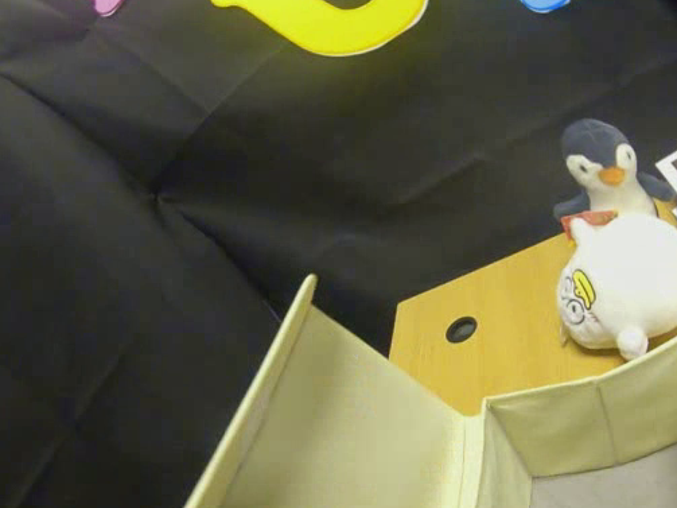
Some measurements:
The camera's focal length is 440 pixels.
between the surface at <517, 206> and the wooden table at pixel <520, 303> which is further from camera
The surface at <517, 206>.
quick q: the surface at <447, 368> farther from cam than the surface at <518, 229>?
Nope.
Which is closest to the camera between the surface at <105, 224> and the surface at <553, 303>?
The surface at <553, 303>.
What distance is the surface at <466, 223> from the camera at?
84.6 centimeters.
